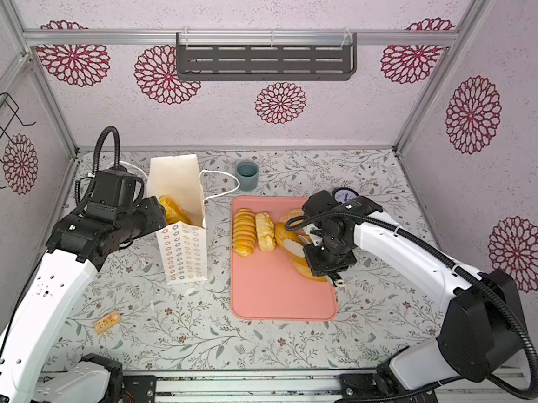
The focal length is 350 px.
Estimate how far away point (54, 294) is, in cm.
44.2
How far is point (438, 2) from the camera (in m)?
0.90
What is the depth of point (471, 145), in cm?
94.7
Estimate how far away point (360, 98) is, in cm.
113.4
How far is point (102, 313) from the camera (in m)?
0.87
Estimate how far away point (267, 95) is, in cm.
112.7
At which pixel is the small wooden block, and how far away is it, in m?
(112, 319), 0.846 m
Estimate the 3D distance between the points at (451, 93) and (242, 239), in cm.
74.9
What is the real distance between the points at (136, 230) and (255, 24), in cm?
65.1
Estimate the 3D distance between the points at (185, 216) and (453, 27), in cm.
90.4
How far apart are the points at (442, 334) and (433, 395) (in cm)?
40.9
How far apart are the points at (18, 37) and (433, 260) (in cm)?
106.9
